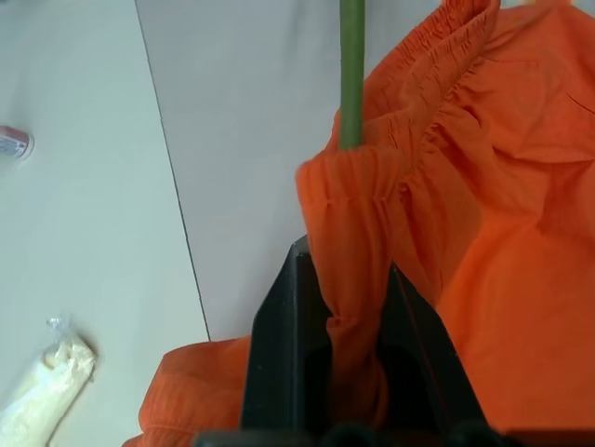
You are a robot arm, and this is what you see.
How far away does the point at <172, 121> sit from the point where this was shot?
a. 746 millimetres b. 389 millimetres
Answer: b
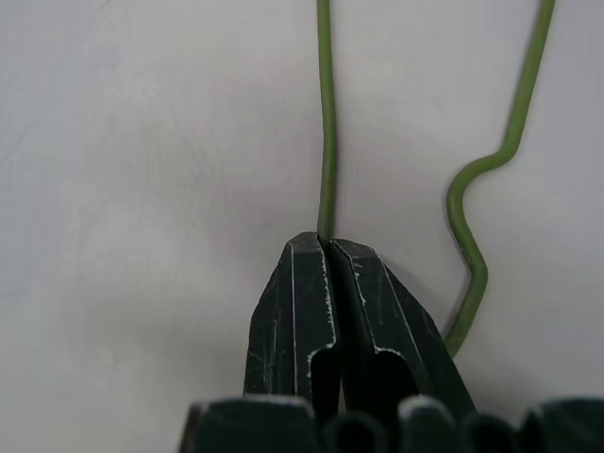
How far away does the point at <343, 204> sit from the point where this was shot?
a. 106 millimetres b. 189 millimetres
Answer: a
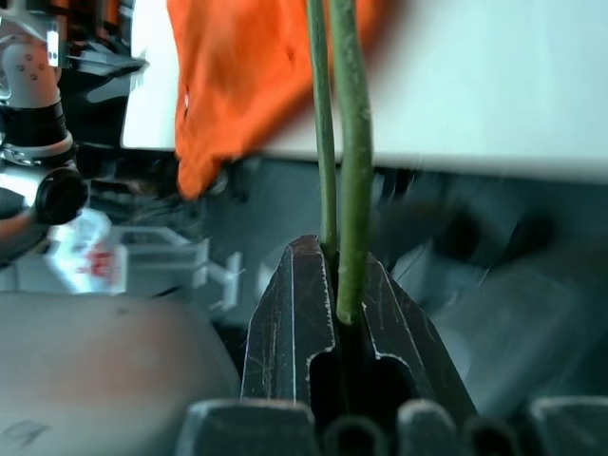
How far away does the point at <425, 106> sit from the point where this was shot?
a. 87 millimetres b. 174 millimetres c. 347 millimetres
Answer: b
